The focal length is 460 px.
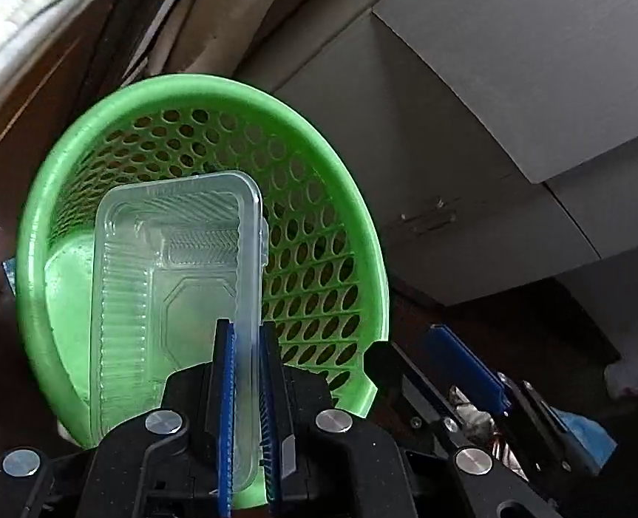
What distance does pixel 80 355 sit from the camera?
398mm

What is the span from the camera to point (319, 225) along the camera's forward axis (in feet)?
1.242

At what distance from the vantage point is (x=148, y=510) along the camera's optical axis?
0.198 ft

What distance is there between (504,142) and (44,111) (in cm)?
56.8

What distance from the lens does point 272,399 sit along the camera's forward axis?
0.092 metres

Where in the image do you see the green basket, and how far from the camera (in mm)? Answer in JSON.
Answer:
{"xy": [336, 249], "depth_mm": 381}

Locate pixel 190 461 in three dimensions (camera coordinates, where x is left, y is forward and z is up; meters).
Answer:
(0.022, 0.074, -0.037)

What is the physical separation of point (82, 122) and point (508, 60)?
1.595 ft

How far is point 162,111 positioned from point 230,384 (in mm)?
225

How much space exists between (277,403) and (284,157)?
28.2cm

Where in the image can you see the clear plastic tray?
[174, 287]

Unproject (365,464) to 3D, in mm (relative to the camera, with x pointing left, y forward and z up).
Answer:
(-9, 71, -34)

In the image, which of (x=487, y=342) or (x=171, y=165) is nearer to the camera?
(x=171, y=165)

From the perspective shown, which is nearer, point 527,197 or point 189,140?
point 189,140

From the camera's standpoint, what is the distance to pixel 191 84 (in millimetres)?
261

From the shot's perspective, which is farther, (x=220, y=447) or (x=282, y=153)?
(x=282, y=153)

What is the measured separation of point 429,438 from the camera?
0.549 feet

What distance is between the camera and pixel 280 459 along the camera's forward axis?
0.253 feet

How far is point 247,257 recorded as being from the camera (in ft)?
0.430
